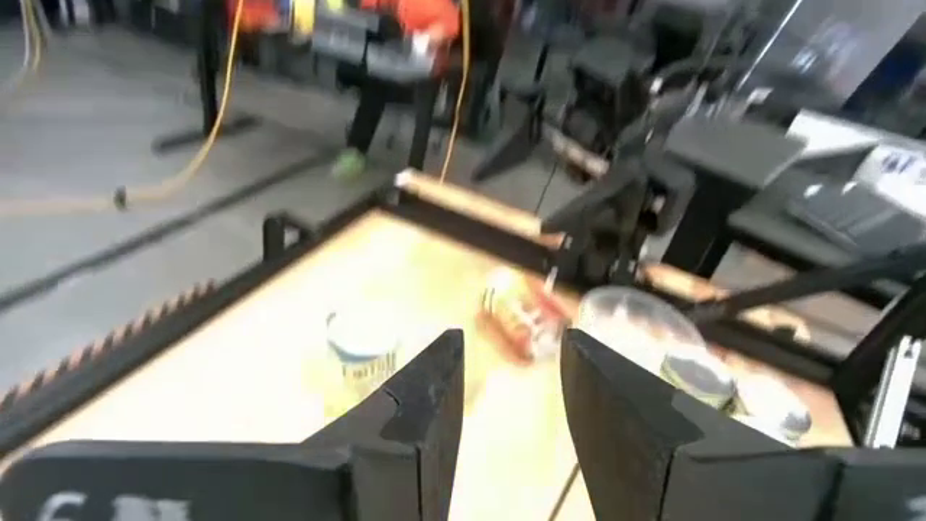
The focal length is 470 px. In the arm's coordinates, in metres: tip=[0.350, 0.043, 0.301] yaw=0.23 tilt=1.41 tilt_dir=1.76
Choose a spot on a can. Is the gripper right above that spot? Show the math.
Can: at (767, 403)
Spot straight below the gripper: below the image
Gap right in the image ~ 0.325 m
Gap up in the image ~ 0.230 m
Image right, in the arm's axes = (cos(yaw), sin(yaw)) = (cos(0.23), sin(0.23)) = (0.974, 0.228)
Image up, in the arm's axes = (-sin(yaw), cos(yaw)) = (-0.228, 0.974)
Move = gap right * image right + gap up * image up = 0.325 * (0.974, 0.228) + 0.230 * (-0.228, 0.974) = (0.264, 0.298) m
Goal = tip + move = (0.350, 0.043) + (0.264, 0.298) = (0.614, 0.341) m
Length of the move = sqrt(0.264**2 + 0.298**2) = 0.398 m
Lined up (within 0.02 m)? 0.398 >= 0.02, so no
